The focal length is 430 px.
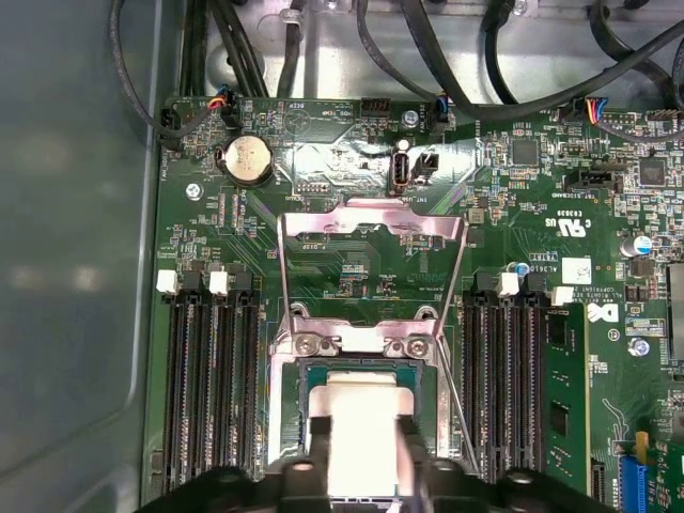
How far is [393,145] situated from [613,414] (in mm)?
150

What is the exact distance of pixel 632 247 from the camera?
0.588 ft

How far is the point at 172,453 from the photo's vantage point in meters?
0.175

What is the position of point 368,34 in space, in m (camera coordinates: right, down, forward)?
(0.009, -0.075, 0.140)

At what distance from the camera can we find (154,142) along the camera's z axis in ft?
0.600

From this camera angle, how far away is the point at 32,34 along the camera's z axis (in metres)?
0.112

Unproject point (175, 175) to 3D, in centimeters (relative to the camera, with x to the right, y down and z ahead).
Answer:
(-7.2, -3.8, 18.7)

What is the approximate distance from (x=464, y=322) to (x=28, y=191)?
0.521ft

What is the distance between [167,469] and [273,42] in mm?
202

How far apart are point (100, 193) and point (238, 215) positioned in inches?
2.18

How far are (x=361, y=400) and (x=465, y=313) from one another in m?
0.057

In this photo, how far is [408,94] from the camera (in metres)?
0.203

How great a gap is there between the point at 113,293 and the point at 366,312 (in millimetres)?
99

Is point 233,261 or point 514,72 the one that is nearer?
point 233,261

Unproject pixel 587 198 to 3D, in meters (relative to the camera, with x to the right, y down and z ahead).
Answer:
(0.111, -0.028, 0.188)

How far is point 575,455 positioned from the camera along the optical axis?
0.152m

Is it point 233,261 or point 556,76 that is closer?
point 233,261

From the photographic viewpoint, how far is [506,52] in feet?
0.679

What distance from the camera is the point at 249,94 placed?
20.0cm

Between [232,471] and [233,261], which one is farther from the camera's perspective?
[233,261]

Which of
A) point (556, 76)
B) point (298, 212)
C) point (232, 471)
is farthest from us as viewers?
point (556, 76)

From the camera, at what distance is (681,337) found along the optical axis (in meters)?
0.180

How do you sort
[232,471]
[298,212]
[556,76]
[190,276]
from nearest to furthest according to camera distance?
1. [232,471]
2. [190,276]
3. [298,212]
4. [556,76]
